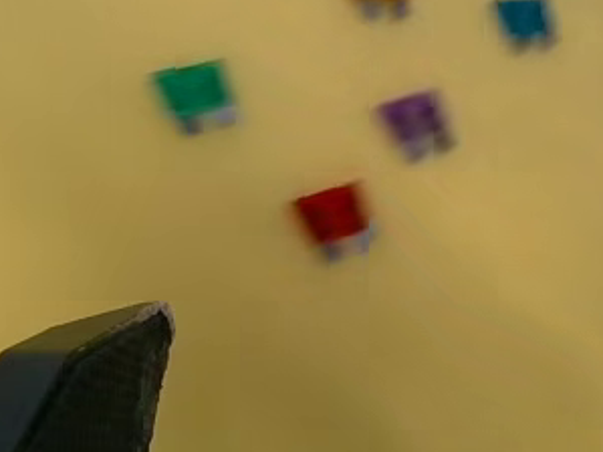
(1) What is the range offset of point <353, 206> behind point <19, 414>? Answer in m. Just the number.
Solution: 0.138
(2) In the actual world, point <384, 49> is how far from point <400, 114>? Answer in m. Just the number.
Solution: 0.026
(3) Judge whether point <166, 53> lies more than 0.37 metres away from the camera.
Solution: no
